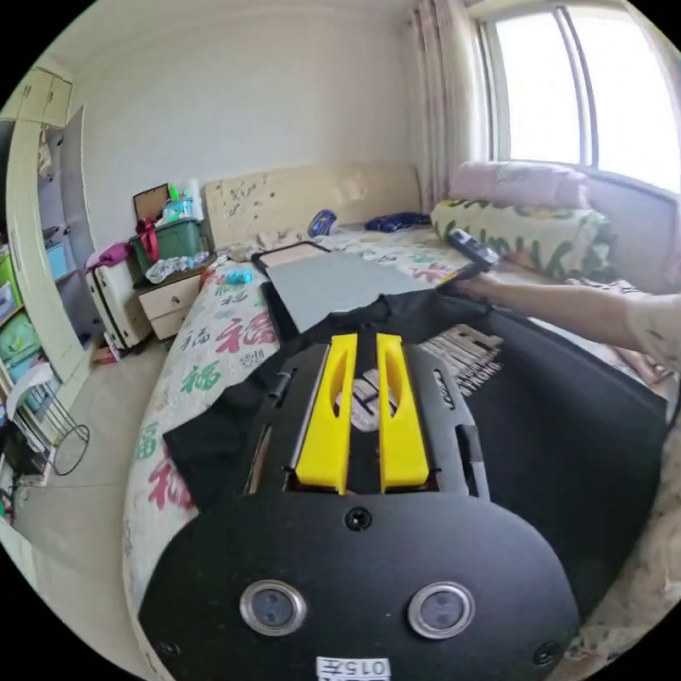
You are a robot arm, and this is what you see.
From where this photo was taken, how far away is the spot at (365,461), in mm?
412 mm
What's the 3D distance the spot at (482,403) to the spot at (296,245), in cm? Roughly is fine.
220 cm
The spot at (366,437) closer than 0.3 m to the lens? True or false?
false
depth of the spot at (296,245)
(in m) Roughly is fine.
2.23 m
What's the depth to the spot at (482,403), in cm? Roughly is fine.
47 cm
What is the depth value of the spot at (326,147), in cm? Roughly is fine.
235 cm
